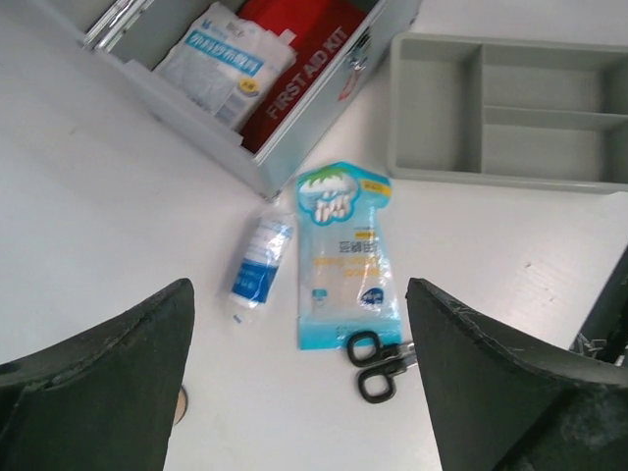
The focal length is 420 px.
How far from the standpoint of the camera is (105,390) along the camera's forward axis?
0.081m

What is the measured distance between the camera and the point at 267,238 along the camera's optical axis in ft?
1.238

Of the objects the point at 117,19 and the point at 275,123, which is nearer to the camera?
the point at 117,19

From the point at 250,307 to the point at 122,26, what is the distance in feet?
0.809

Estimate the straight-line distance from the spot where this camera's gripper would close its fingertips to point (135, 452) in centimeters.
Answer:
7.2

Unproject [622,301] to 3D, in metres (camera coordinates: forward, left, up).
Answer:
(0.402, -0.292, -0.063)

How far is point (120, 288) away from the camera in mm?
402

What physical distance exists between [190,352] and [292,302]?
0.106 m

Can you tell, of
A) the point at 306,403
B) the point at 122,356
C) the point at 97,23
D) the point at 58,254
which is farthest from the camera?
the point at 58,254

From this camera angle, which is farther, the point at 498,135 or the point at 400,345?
the point at 498,135

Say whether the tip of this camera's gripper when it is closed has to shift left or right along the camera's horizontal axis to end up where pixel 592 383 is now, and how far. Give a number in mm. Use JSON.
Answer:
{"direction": "right", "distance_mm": 41}

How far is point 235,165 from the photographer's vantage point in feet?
1.219

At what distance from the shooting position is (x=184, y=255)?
1.335 ft

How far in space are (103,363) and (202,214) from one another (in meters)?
0.343

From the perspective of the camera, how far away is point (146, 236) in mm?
411

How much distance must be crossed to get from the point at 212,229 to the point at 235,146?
0.128 meters

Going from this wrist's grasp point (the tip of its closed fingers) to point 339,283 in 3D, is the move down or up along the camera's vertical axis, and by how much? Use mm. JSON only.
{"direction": "down", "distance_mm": 25}

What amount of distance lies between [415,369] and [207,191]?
0.854 feet

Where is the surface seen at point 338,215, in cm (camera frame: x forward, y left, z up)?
(39.2, -2.2, 1.8)

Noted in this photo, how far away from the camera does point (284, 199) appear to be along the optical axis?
410 mm

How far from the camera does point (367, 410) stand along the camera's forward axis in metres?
0.381

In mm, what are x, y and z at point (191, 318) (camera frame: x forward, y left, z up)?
(145, 42, -29)

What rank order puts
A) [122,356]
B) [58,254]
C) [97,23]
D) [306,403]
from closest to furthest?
[122,356] < [97,23] < [306,403] < [58,254]

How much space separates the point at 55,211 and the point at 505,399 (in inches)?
17.76

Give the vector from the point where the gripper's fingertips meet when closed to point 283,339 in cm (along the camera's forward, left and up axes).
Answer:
(24.3, 2.4, -7.8)

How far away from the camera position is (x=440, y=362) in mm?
114

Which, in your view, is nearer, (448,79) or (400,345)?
(400,345)
